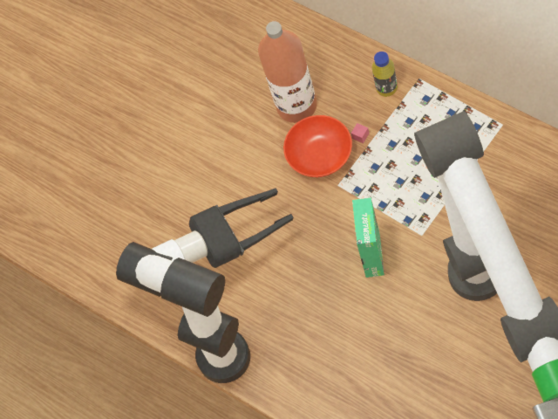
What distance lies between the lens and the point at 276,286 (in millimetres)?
3064

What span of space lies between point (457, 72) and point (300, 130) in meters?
0.67

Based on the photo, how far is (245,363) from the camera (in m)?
2.97

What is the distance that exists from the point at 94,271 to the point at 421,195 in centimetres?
69.2

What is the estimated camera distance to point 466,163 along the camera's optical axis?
103.62 inches

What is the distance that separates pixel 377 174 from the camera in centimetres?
313.4

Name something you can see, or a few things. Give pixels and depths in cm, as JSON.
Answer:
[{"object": "bottle", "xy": [287, 73], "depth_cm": 303.0}]

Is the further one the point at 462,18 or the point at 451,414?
the point at 462,18

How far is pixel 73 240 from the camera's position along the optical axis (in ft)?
10.43

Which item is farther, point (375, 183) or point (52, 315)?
point (52, 315)

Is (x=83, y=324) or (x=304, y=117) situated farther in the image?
(x=83, y=324)

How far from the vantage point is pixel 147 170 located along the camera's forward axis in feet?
10.57

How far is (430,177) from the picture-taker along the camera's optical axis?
3.11 meters

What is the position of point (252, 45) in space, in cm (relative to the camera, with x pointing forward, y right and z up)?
(331.2, -5.8, 35.6)

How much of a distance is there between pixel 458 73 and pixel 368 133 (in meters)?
0.61

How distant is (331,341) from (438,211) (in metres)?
0.35

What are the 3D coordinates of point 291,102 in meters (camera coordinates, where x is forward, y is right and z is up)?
(3.134, 0.026, 0.220)

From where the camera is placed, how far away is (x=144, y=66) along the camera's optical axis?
3.33 m
